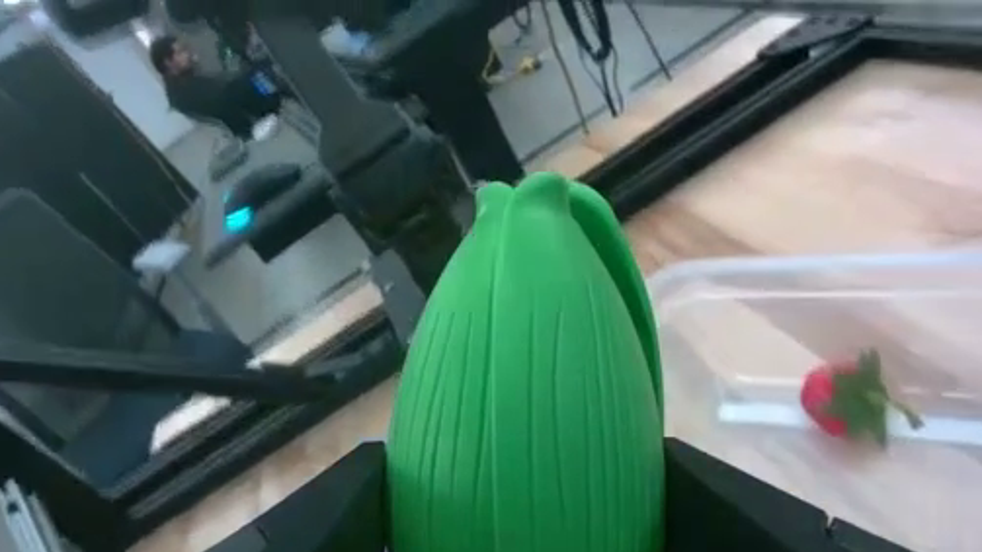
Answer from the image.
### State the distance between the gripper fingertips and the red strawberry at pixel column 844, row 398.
216 millimetres

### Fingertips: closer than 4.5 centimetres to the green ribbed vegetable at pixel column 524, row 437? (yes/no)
yes

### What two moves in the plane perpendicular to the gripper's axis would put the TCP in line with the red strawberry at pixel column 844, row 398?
right by 150 millimetres, then down by 55 millimetres

